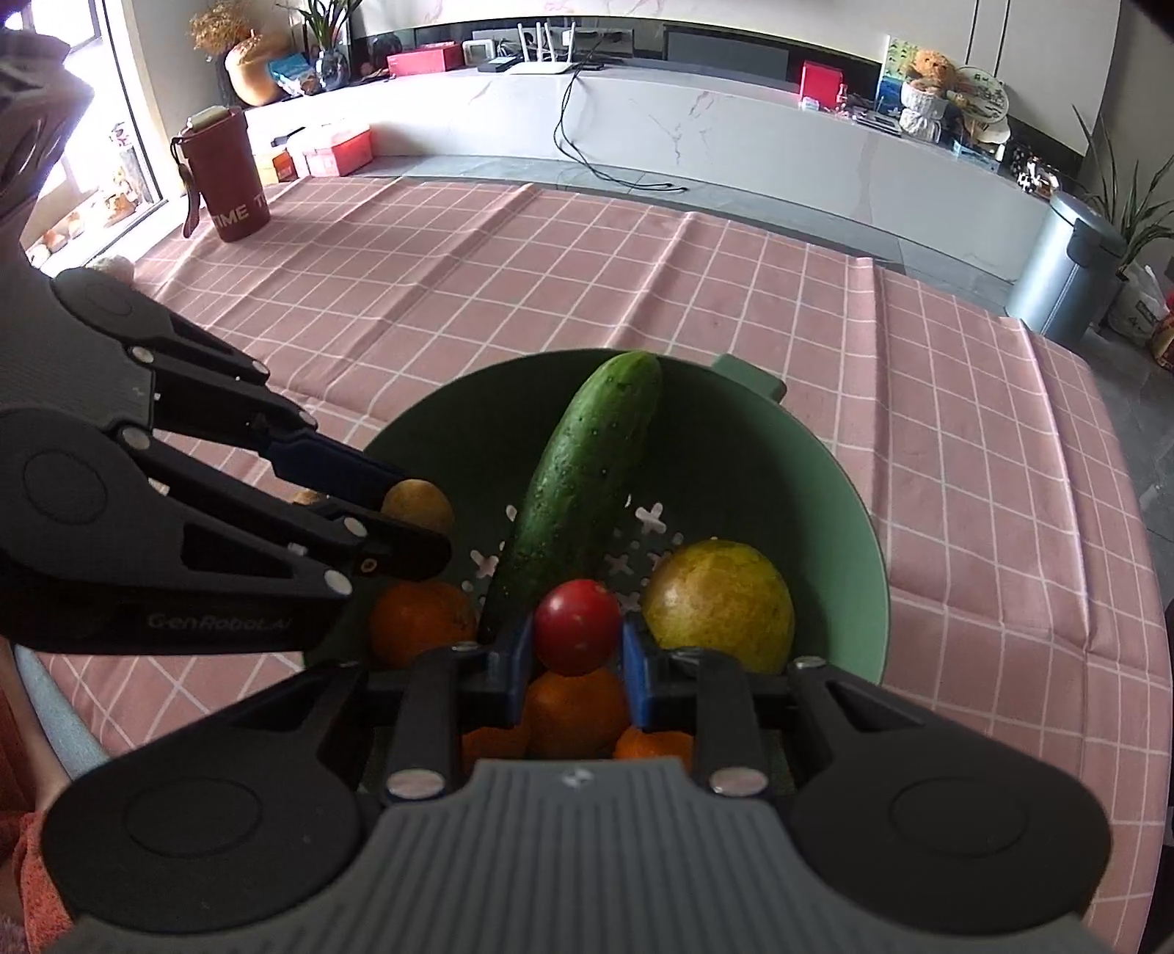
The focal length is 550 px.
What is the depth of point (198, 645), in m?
0.081
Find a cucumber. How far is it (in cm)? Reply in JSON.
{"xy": [588, 470], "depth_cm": 19.9}
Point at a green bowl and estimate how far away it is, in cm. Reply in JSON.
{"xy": [844, 514], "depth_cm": 18.2}
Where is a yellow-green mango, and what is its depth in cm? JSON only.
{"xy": [720, 606], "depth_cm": 17.7}
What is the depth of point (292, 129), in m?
1.670
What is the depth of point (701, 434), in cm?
23.0
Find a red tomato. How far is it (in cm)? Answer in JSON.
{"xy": [577, 624], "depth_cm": 13.2}
